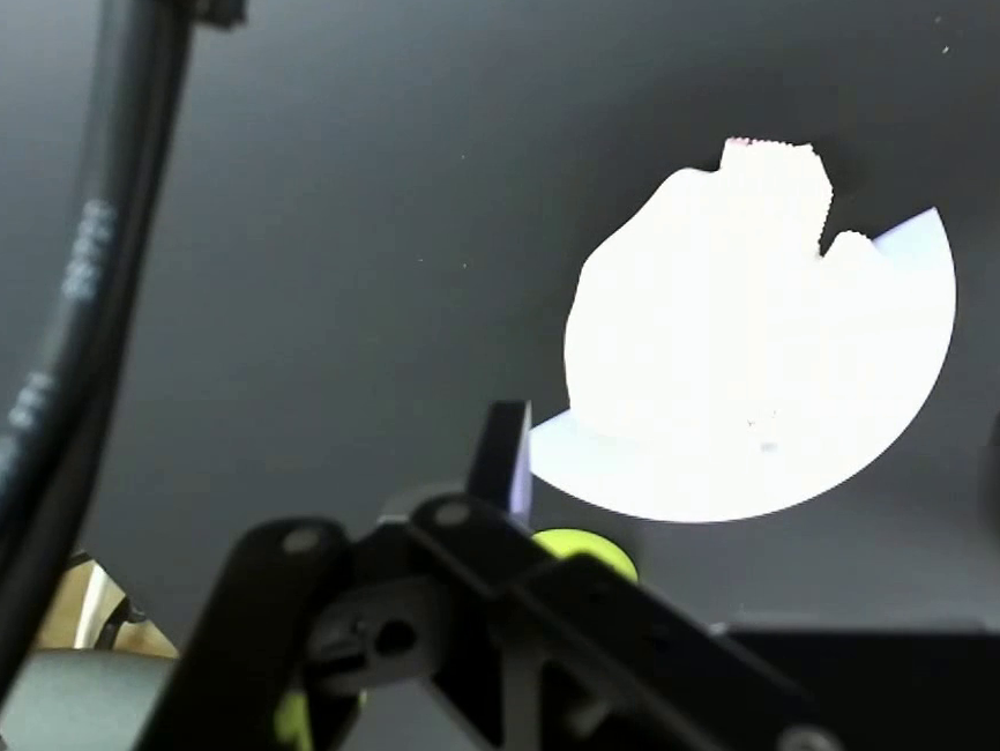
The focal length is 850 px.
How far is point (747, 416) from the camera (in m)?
0.460
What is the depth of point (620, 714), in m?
0.080
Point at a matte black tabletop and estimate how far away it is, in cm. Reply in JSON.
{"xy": [378, 266], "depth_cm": 43.4}
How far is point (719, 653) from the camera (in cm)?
8.2
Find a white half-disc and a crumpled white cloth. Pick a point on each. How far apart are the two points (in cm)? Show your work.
White half-disc: pixel (657, 492), depth ≈ 49.3 cm
Crumpled white cloth: pixel (703, 302), depth ≈ 42.4 cm
Difference in the image plane ≈ 11.0 cm
Depth difference = 49.3 - 42.4 = 6.9 cm
Straight-line distance = √(difference in the image plane² + depth difference²) = √(11.0² + 6.9²) = 13.0 cm
